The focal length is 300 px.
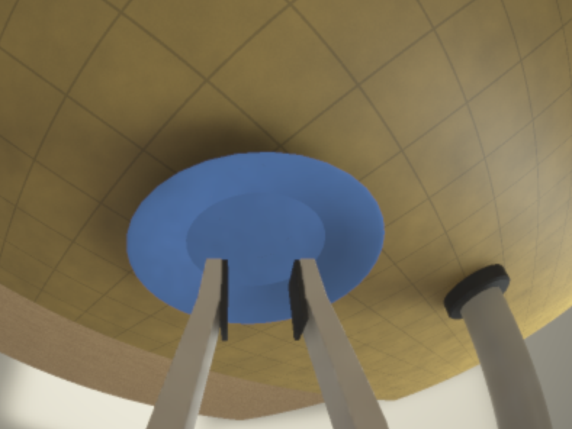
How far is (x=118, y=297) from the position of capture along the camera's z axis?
0.787 ft

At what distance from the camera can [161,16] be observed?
10.4 cm

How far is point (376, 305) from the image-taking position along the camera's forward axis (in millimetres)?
302

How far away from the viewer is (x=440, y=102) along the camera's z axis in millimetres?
152

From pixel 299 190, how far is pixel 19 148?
17.2 centimetres

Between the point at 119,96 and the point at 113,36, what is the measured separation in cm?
3.1

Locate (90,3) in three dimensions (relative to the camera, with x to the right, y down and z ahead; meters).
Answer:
(-0.081, -0.094, 0.090)

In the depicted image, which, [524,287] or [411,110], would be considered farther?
[524,287]

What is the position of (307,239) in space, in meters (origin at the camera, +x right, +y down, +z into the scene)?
(0.015, 0.017, 0.208)

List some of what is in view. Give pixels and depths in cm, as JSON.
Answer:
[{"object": "plate", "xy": [254, 231], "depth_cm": 19.6}]

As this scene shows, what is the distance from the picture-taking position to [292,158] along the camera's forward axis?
0.468 ft

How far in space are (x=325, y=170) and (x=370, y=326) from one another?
0.854 feet

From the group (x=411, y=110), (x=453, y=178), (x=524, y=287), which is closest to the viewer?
(x=411, y=110)

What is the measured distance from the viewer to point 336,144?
164mm

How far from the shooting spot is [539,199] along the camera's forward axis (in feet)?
0.748

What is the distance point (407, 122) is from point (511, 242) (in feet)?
0.737

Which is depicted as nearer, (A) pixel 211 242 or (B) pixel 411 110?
(B) pixel 411 110

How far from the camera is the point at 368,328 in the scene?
13.50 inches
